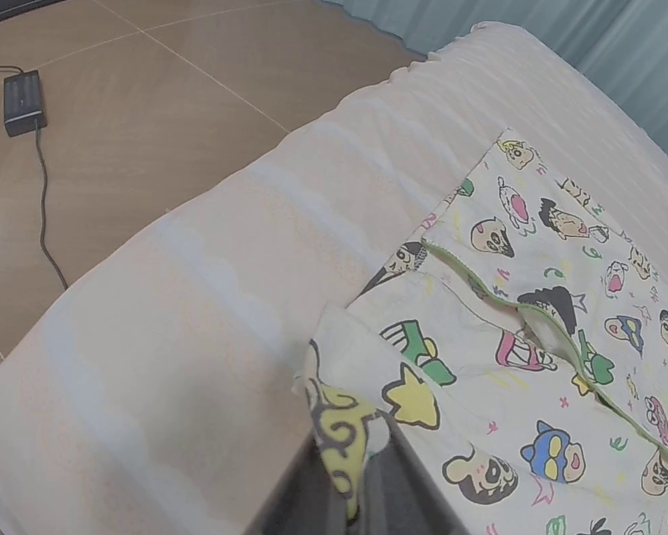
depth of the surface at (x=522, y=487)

5.6 inches

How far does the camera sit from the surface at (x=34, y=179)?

22.9 inches

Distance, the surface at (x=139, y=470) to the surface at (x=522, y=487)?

6.7 inches

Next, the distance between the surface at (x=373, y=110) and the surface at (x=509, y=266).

7.2 inches

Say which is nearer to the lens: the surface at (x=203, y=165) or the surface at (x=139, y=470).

the surface at (x=139, y=470)

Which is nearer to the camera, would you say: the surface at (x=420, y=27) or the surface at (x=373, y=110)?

the surface at (x=373, y=110)

